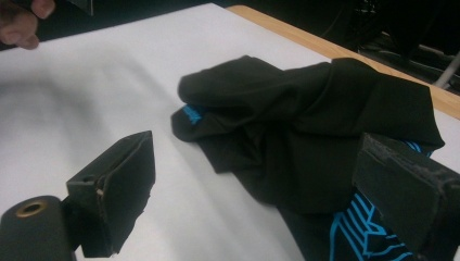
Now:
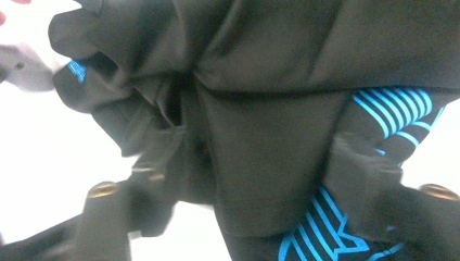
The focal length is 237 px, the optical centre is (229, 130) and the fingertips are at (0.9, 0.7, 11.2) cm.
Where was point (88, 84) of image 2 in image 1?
[203, 122]
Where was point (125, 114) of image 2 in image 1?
[217, 146]
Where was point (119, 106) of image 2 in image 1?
[216, 138]
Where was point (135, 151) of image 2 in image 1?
[225, 170]
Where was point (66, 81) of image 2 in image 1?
[181, 119]
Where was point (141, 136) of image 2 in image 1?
[232, 159]
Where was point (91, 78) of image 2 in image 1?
[208, 119]
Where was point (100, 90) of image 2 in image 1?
[213, 127]
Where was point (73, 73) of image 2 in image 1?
[185, 114]
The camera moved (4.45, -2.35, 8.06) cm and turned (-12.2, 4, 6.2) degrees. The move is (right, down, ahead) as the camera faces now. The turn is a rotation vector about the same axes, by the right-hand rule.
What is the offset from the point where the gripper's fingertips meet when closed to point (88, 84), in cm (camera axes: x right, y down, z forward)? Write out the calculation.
Same point in image 1: (203, 122)
Lens distortion: small
Corrected for the turn = (203, 122) rotated by (12.2, -4, -6.2) degrees = (181, 74)
Disparity in x = 181 - 88 = 93 px
Pixels from centre = 181 - 229 = -48 px
Depth = (focal length · move right - pixels from centre · move ahead) / disparity = (237 · 4.45 - (-48) · 8.06) / 93 = (1054.65 - (-386.88)) / 93 = 1441.53 / 93 = 15.5 cm
Right of the camera = (x - centre x) · depth / focal length = (88 - 229) · 15.5 / 237 = -9.2 cm
Down from the camera = (y - centre y) · depth / focal length = (84 - 130) · 15.5 / 237 = -3.0 cm
Offset = (right, down, depth) - fingertips = (-9.2, -3.0, 15.5) - (0.9, 0.7, 11.2) = (-10.1, -3.7, 4.3) cm
Is that point where the fingertips would close? no
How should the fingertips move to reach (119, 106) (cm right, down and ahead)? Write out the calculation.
Same point in image 1: (216, 138)
Lens distortion: small
Corrected for the turn = (216, 138) rotated by (12.2, -4, -6.2) degrees = (197, 89)
Disparity in x = 197 - 119 = 78 px
Pixels from centre = 197 - 229 = -32 px
Depth = (focal length · move right - pixels from centre · move ahead) / disparity = (237 · 4.45 - (-32) · 8.06) / 78 = (1054.65 - (-257.92)) / 78 = 1312.57 / 78 = 16.8 cm
Right of the camera = (x - centre x) · depth / focal length = (119 - 229) · 16.8 / 237 = -7.8 cm
Down from the camera = (y - centre y) · depth / focal length = (106 - 130) · 16.8 / 237 = -1.7 cm
Offset = (right, down, depth) - fingertips = (-7.8, -1.7, 16.8) - (0.9, 0.7, 11.2) = (-8.7, -2.4, 5.6) cm
Is that point where the fingertips would close? no
